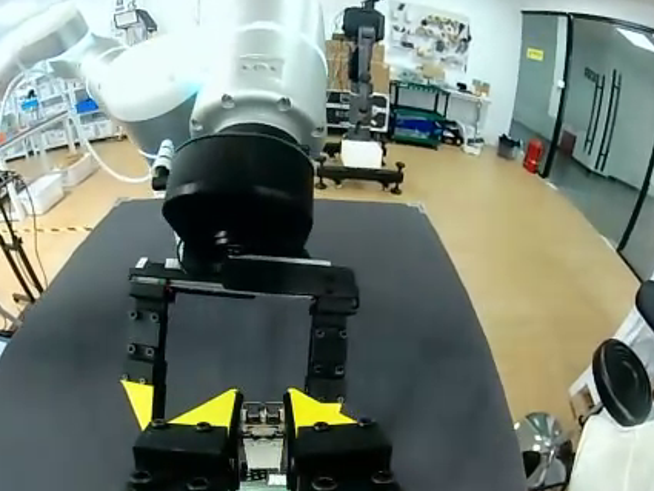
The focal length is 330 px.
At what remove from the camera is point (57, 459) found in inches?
7.47

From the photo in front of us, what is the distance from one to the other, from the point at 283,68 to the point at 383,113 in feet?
10.395

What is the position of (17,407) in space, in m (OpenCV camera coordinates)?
(-0.367, 0.190, 0.218)

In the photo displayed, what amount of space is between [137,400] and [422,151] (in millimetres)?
3633

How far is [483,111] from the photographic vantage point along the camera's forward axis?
12.254 feet

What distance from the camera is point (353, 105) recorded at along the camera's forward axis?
6.981ft

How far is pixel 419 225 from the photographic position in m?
0.613

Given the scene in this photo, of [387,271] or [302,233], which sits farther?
[387,271]

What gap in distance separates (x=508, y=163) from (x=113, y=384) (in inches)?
169.92

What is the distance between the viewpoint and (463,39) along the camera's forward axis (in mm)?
3257

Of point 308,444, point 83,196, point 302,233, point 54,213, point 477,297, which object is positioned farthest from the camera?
point 83,196

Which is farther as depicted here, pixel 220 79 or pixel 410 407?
pixel 410 407

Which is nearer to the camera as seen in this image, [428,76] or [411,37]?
[411,37]

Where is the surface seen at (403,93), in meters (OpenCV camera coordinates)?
(0.953, -1.791, 3.467)

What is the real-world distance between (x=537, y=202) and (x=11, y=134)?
5.109 metres

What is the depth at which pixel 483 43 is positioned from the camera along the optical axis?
3290 millimetres

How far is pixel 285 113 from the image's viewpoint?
0.604ft

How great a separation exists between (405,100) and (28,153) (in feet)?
17.962

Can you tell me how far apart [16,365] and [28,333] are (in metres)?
0.062

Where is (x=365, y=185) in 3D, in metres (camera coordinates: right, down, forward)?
(0.308, -0.472, 2.527)

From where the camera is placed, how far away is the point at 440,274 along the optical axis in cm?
49.5

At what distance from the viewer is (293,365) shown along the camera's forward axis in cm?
34.3

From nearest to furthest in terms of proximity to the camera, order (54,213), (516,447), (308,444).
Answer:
1. (308,444)
2. (516,447)
3. (54,213)
